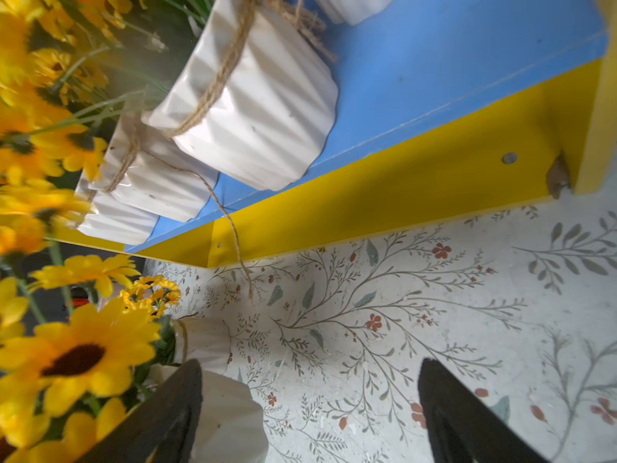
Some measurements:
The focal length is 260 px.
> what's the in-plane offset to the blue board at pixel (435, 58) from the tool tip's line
right 5.9 cm, up 10.0 cm
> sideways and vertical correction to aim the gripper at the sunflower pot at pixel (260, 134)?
left 2.9 cm, up 6.8 cm
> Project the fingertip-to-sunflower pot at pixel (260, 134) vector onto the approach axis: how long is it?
7.7 cm
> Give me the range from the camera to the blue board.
12.9 cm
